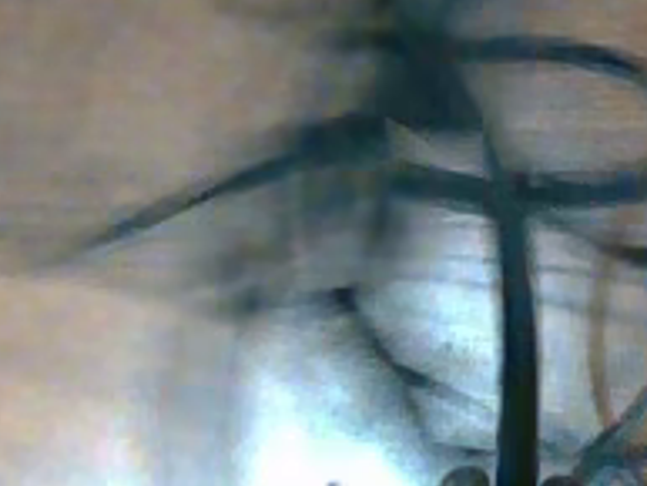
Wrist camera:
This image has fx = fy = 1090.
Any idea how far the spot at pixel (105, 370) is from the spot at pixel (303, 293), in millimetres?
~121 mm

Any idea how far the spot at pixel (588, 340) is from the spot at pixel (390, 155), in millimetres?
~70 mm

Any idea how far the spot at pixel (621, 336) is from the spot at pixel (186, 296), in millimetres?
~166 mm

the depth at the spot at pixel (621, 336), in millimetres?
Close to 252 mm.

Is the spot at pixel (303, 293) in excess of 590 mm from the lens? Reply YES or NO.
NO.

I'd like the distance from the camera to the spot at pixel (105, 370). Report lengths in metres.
Somewhere near 0.423 m.

